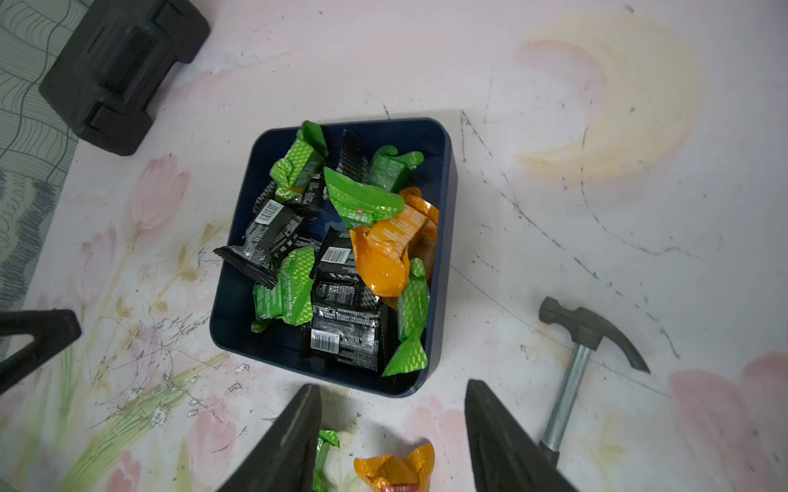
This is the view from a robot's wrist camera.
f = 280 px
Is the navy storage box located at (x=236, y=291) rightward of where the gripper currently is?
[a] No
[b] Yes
a
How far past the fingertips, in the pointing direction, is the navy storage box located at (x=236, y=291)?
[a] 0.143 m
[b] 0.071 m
a
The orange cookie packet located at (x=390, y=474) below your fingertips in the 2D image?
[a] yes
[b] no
a
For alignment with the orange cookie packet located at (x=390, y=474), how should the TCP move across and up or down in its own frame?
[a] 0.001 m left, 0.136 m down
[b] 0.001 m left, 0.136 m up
a
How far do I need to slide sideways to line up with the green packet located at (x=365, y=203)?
0.020 m left.
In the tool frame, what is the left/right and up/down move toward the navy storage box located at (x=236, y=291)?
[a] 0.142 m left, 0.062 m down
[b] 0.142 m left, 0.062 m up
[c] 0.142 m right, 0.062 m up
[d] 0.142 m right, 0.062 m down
a
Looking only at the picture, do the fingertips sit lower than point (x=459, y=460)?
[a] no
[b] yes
a
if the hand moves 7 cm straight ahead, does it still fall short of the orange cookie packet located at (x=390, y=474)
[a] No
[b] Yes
a
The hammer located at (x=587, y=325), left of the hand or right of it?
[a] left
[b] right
b
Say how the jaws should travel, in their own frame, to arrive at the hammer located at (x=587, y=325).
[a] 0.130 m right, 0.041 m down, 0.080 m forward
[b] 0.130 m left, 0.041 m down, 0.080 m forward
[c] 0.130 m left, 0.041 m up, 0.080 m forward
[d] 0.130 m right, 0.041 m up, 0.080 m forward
a
